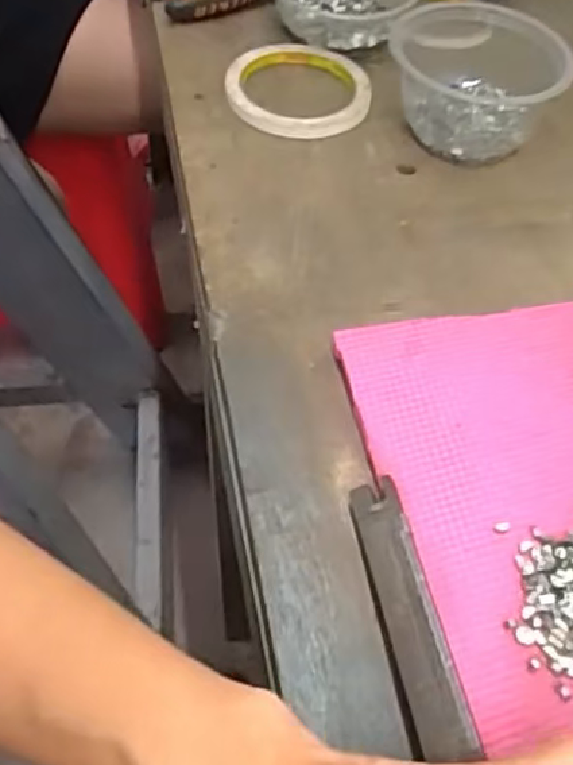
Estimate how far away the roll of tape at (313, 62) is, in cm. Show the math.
Edges: (224, 90), (371, 90)
Physical size ≈ 10.1 cm
Apparent size = 371 - 224 = 147 px
Focal length ≈ 820 px
Depth = focal length · physical size / apparent size = 820 · 10.1 / 147 = 56.3 cm
